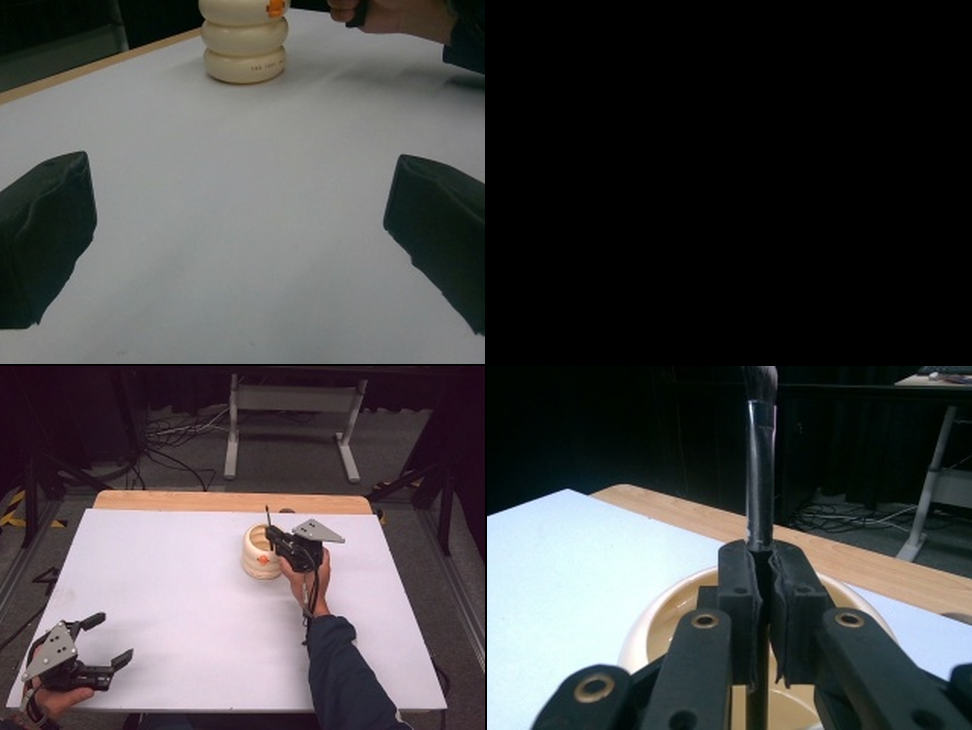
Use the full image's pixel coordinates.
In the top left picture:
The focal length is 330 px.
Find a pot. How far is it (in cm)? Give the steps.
Position in the image: (245, 46)
Edges: (205, 42), (282, 42)
Size in the image = 282 - 205 = 77 px
True size ≈ 8.8 cm
Depth = focal length × true size / size in the image = 330 × 8.8 / 77 = 37.7 cm
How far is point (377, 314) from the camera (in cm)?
16.4
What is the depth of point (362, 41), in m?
0.509
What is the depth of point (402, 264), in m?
0.186
